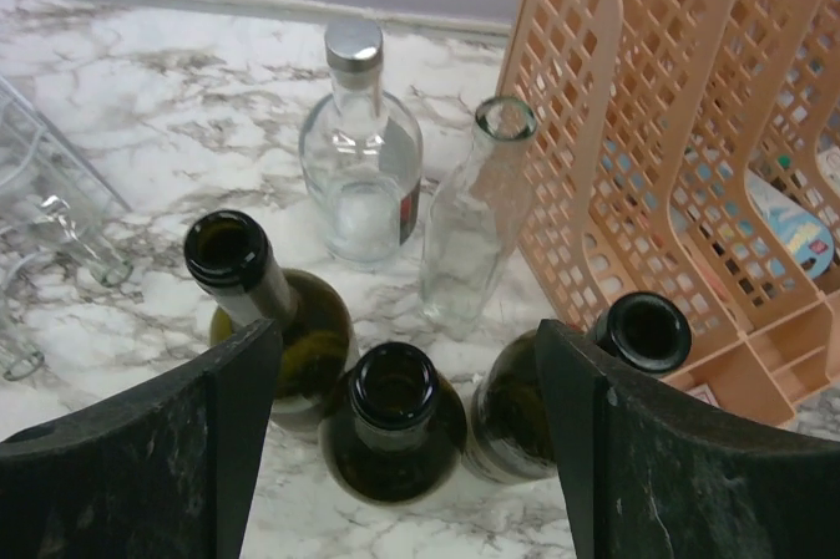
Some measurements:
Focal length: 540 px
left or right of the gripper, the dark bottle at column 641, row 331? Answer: Right
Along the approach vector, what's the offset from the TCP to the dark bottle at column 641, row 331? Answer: 0.018 meters
